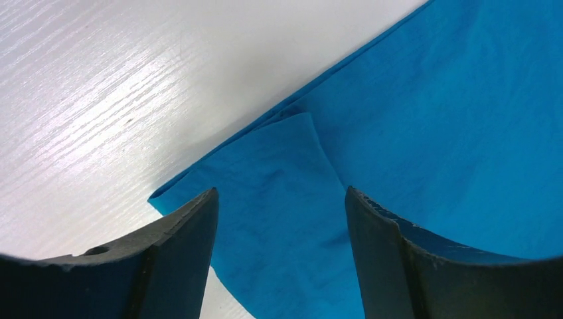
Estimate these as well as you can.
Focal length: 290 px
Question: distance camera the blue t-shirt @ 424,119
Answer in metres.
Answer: 0.214 m

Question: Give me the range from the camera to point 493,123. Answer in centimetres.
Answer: 23.2 cm

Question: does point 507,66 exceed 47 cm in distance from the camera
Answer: No

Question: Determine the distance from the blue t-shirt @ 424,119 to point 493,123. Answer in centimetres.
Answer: 6.8 cm

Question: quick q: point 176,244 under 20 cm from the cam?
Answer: Yes

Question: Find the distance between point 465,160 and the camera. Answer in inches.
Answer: 9.2 in

